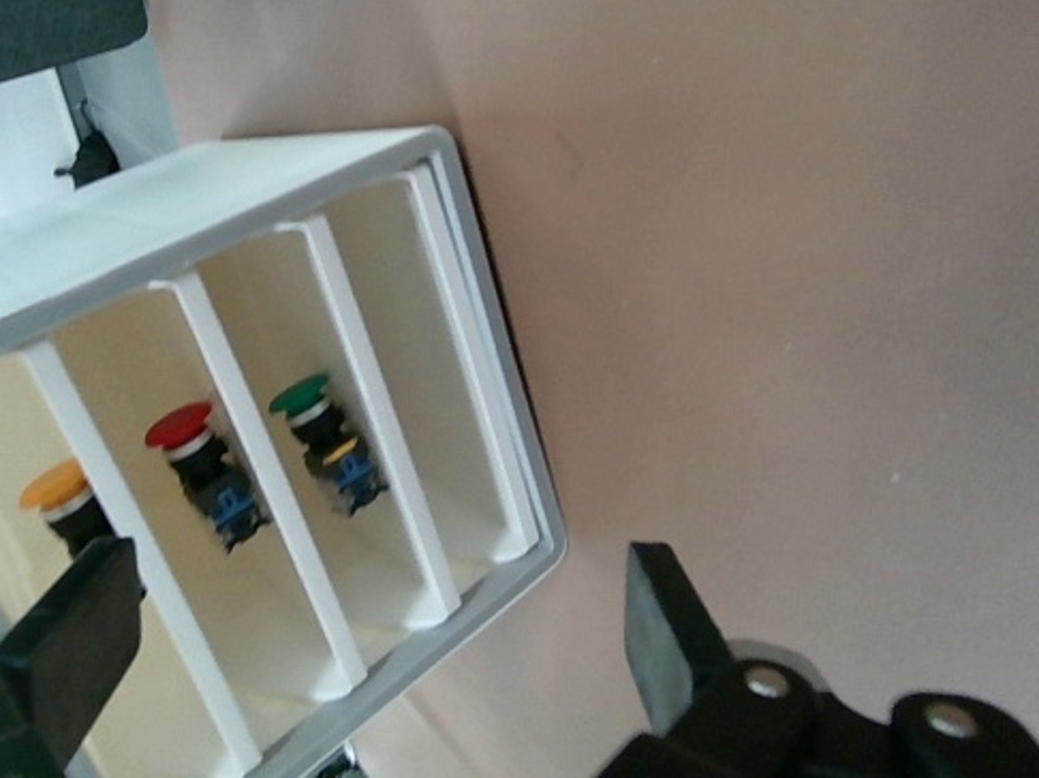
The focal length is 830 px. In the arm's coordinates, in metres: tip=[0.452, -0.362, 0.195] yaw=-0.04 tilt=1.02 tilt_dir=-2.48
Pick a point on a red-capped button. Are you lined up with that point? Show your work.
Red-capped button: at (197, 469)
Spot straight below the gripper: (887, 216)
Gap right in the image: about -0.227 m
Gap up in the image: about -0.205 m
Image right, in the arm's axes = (cos(yaw), sin(yaw)) = (cos(-0.04), sin(-0.04)) = (0.999, -0.040)
Image up, in the arm's axes = (-sin(yaw), cos(yaw)) = (0.040, 0.999)
Move = gap right * image right + gap up * image up = -0.227 * (0.999, -0.040) + (-0.205) * (0.040, 0.999) = (-0.235, -0.196) m
New position = tip + move = (0.452, -0.362) + (-0.235, -0.196) = (0.217, -0.558) m
Length of the move = sqrt((-0.235)^2 + (-0.196)^2) = 0.306 m
Lined up (within 0.02 m)? 0.306 >= 0.02, so no
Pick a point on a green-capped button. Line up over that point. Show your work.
Green-capped button: at (323, 426)
Spot straight below the gripper: (887, 216)
Gap right in the image: about -0.211 m
Gap up in the image: about -0.208 m
Image right, in the arm's axes = (cos(yaw), sin(yaw)) = (cos(-0.04), sin(-0.04)) = (0.999, -0.040)
Image up, in the arm's axes = (-sin(yaw), cos(yaw)) = (0.040, 0.999)
Move = gap right * image right + gap up * image up = -0.211 * (0.999, -0.040) + (-0.208) * (0.040, 0.999) = (-0.219, -0.199) m
New position = tip + move = (0.452, -0.362) + (-0.219, -0.199) = (0.233, -0.561) m
Length of the move = sqrt((-0.219)^2 + (-0.199)^2) = 0.296 m
Lined up before the move (within 0.02 m)? 0.296 >= 0.02, so no
